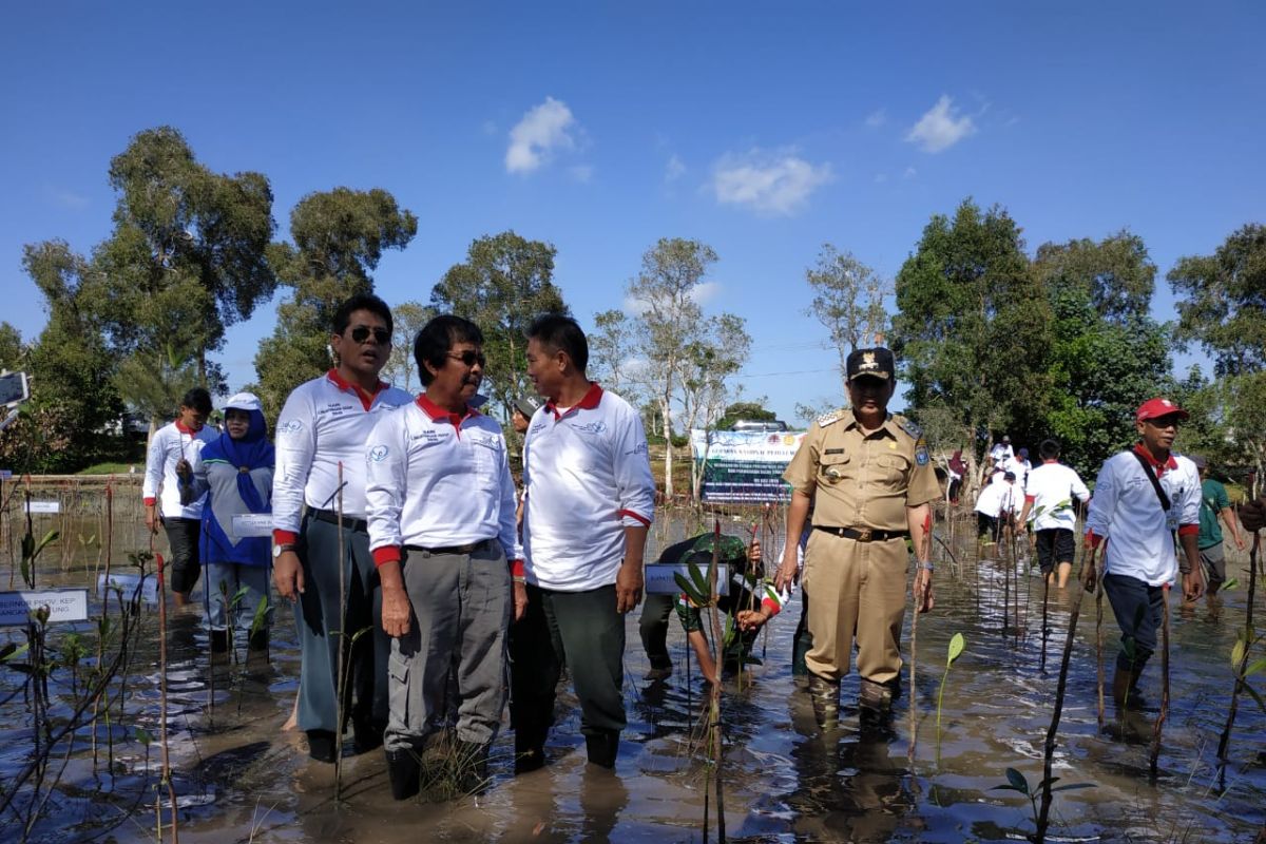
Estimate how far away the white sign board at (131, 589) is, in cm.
485.4
